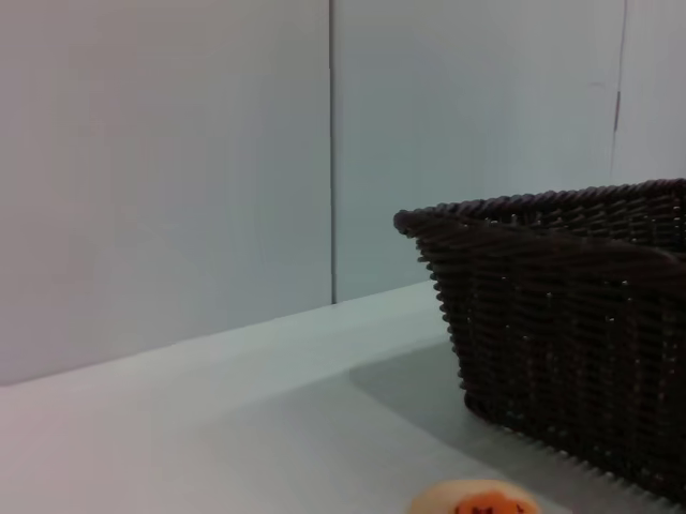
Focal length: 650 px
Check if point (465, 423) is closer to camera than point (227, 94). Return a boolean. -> true
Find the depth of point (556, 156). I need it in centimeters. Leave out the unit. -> 79.2
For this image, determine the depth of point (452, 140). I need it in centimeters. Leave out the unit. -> 68.5
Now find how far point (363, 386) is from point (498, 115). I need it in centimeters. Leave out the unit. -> 37.2
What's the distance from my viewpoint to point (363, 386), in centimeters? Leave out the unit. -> 49.2
